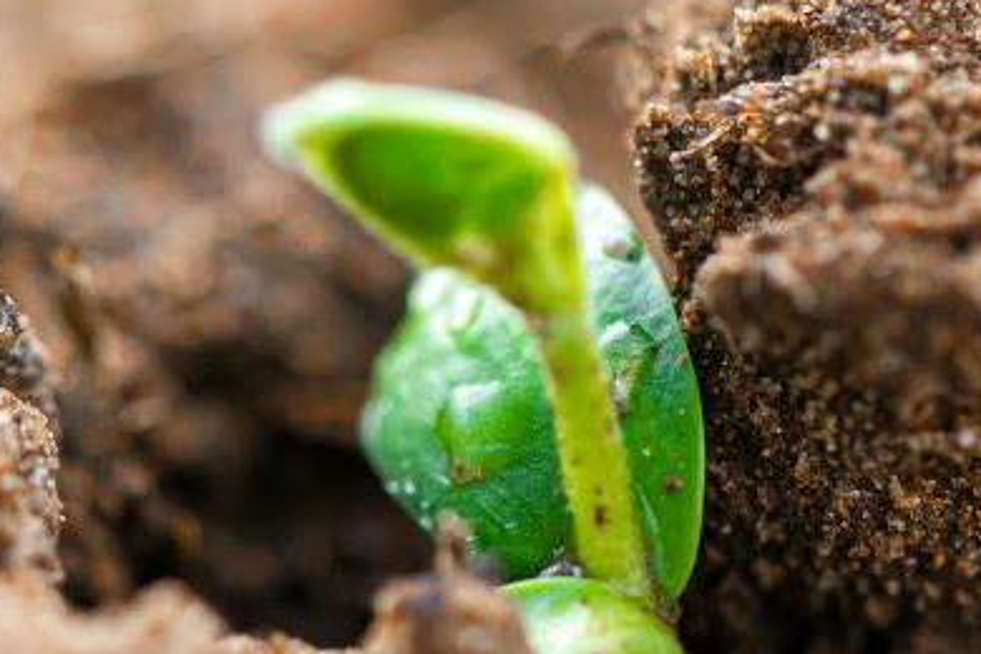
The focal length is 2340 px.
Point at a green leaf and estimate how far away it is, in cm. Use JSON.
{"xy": [506, 423], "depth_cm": 10.8}
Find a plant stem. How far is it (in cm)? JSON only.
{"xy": [589, 438], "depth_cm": 10.0}
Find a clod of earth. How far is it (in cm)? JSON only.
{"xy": [904, 295], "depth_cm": 9.2}
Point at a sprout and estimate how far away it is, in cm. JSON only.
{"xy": [521, 363], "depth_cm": 10.8}
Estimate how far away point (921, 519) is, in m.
0.105
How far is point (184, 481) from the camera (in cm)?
14.7
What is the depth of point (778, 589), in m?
0.115
